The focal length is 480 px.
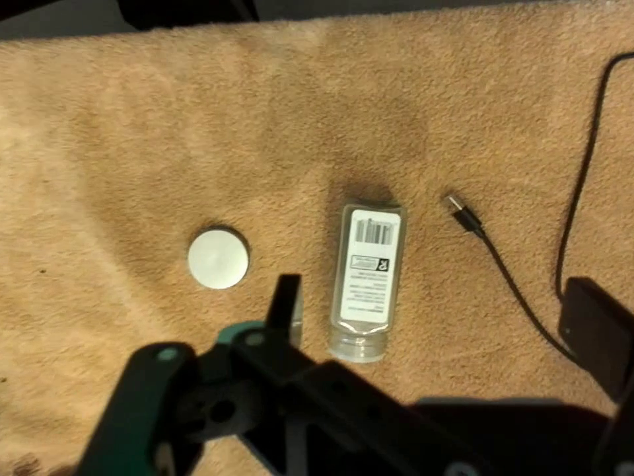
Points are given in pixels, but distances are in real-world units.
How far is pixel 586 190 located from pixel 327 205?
7.16 inches

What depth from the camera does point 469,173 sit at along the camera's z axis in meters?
0.336

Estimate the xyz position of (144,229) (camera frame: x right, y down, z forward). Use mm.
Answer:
(-122, -6, 351)

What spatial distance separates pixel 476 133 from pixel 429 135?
0.032m

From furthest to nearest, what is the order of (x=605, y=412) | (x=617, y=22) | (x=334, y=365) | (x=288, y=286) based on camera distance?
(x=605, y=412) > (x=617, y=22) > (x=288, y=286) > (x=334, y=365)

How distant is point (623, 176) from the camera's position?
330 mm

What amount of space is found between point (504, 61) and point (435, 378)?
0.231 metres

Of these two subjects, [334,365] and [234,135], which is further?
[234,135]

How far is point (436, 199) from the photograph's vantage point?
1.114 feet

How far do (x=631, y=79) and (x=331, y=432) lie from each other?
0.349 metres

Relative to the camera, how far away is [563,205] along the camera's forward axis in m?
0.335

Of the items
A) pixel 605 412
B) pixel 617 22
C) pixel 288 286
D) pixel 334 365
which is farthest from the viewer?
pixel 605 412

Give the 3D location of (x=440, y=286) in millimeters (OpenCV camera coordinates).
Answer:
(90, 35, 347)

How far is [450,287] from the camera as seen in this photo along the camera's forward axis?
1.138 feet

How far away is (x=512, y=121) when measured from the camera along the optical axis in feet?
1.082

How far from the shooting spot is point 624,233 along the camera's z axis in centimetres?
33.5

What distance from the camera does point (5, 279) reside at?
361mm

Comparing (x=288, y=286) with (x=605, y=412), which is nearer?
(x=288, y=286)

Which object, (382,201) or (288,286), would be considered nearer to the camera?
(288,286)

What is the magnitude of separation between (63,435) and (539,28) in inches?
17.72

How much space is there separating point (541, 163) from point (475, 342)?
13.6 cm

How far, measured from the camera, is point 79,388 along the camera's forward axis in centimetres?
36.8

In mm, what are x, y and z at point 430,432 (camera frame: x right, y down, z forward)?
(18, 31, 76)
